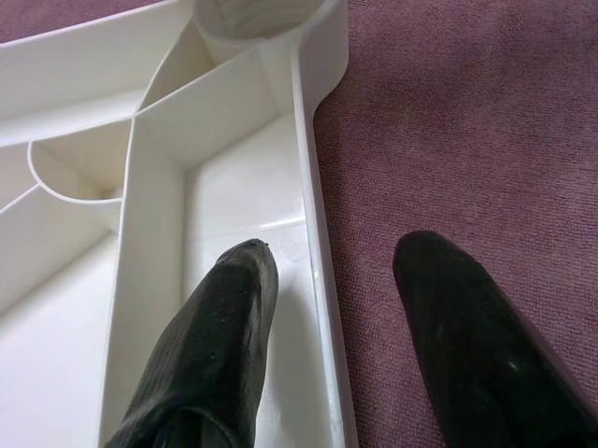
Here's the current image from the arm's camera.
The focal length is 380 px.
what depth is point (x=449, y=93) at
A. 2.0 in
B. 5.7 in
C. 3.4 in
B
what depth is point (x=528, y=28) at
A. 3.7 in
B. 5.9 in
B
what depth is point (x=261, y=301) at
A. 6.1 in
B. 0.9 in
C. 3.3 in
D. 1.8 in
C
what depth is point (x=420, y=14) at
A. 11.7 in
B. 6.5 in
B
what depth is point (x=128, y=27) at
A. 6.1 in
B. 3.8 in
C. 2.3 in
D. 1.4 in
A
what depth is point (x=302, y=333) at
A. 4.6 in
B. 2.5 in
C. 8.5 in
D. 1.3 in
A
